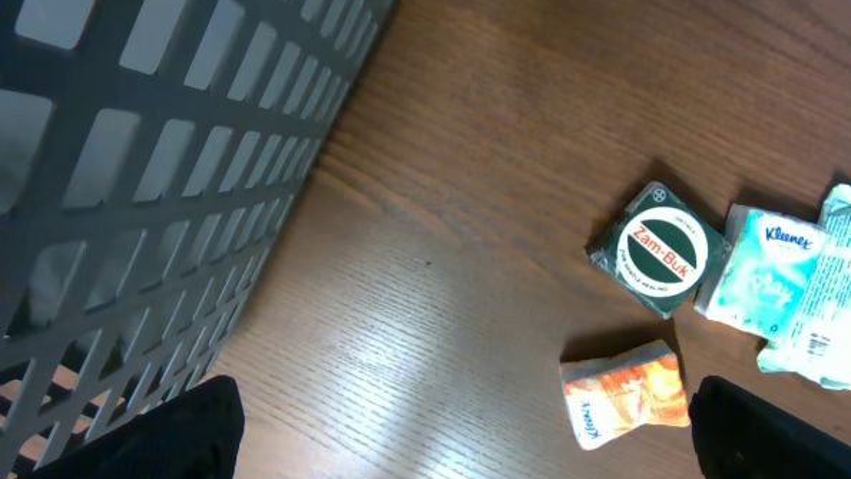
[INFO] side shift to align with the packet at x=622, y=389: Right 4.0 in.
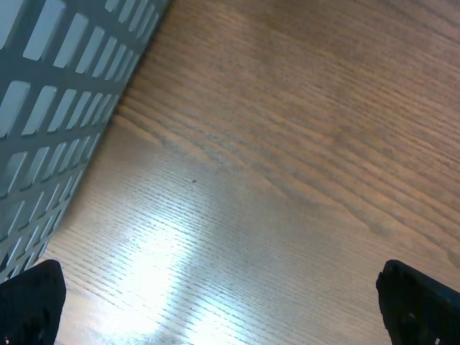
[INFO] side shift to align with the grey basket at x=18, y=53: Left 3.0 in.
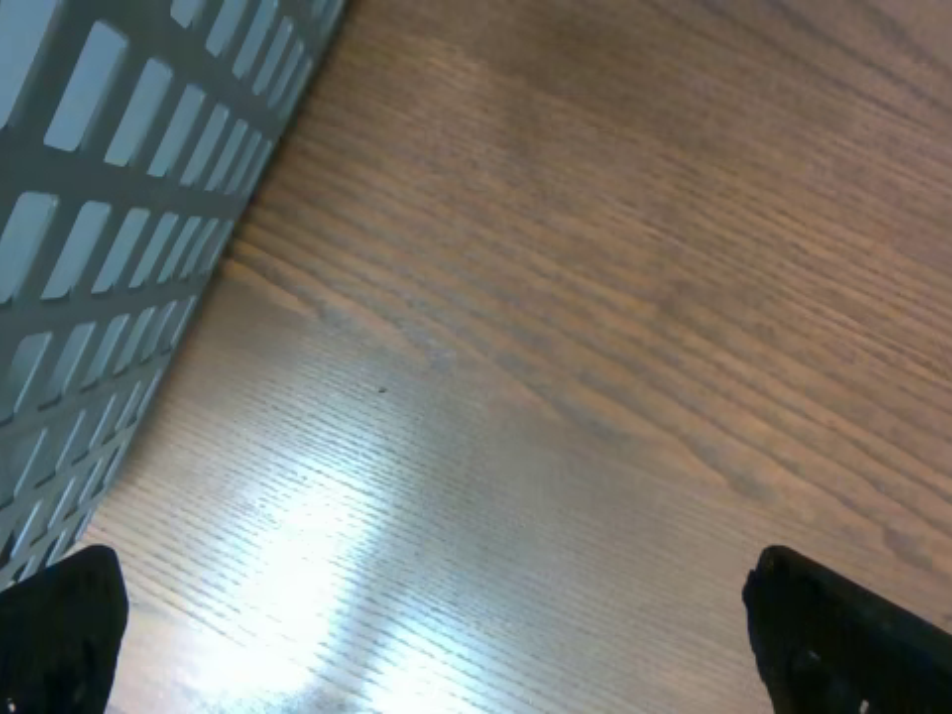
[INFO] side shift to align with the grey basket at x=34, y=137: Left 3.0 in.
